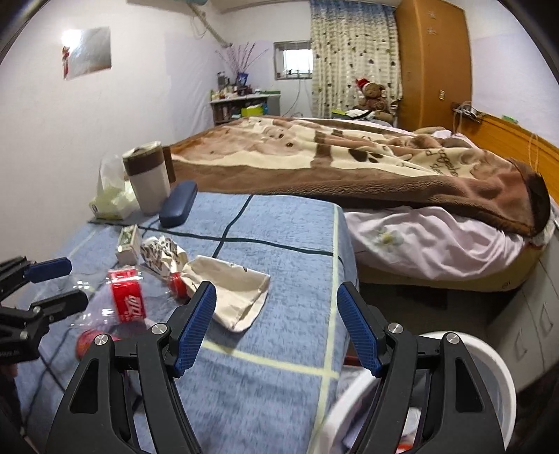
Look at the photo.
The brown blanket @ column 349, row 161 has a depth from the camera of 28 inches.
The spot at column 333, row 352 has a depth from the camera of 7 inches.
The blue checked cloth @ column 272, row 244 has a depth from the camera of 11 inches.
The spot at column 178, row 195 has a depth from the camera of 15 inches.
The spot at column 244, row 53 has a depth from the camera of 76 inches.
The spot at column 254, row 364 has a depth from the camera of 6 inches.
